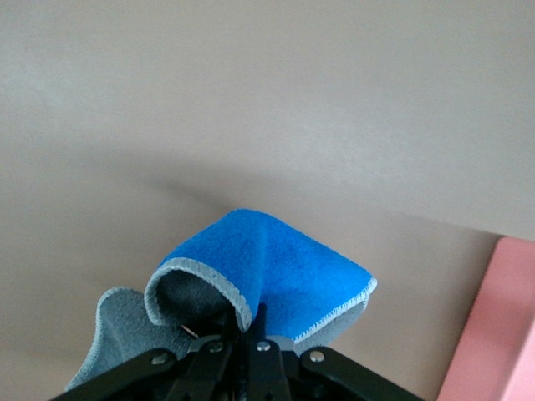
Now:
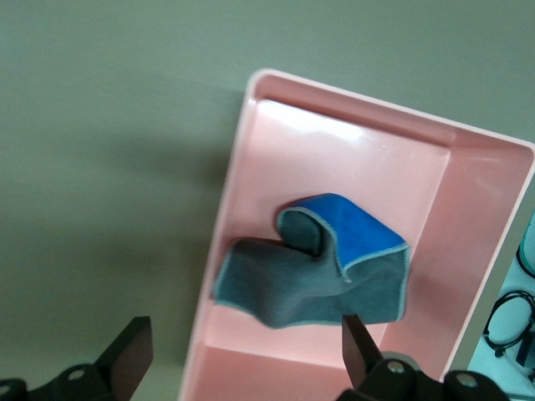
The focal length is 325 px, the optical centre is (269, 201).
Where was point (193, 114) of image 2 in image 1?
[446, 247]
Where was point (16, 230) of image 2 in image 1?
hidden
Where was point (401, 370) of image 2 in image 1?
on the gripper
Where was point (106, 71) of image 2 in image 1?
[384, 212]
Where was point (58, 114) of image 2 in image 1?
[340, 243]
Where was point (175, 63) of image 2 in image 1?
[438, 209]
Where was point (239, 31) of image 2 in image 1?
[492, 186]
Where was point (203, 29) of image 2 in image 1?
[464, 184]
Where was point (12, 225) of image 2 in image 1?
hidden
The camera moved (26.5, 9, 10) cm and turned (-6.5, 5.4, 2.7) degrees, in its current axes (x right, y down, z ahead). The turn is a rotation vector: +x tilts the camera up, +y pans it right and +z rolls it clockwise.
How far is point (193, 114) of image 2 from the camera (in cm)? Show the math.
Match in image 1: (446, 247)
Lens distortion: small
With the camera's turn undone = (446, 247) rotated by (6.5, -5.4, -2.7) degrees = (408, 201)
Parallax in x = 408 - 193 = 215 px
Pixels from centre = 408 - 269 = 139 px
Depth = (focal length * move right - pixels from centre * move ahead) / parallax = (325 * 26.5 - 139 * 10) / 215 = (8612.5 - 1390) / 215 = 7222.5 / 215 = 33.6 cm
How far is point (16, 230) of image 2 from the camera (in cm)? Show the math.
Match in image 1: hidden, so can't triangulate
Depth: about 34.7 cm
